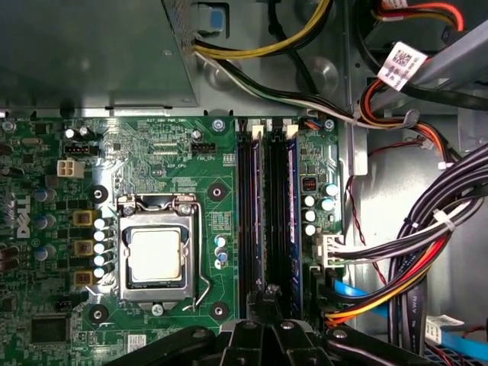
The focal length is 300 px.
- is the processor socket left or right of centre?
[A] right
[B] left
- [B] left
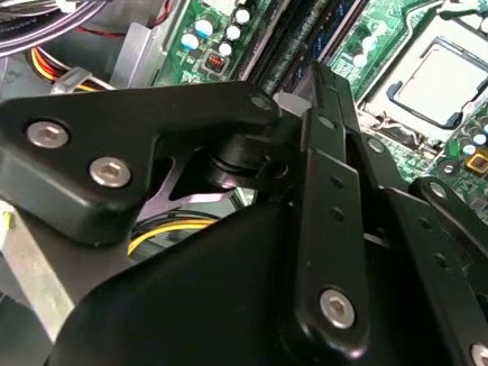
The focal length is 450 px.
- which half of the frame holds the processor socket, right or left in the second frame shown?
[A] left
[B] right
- [B] right
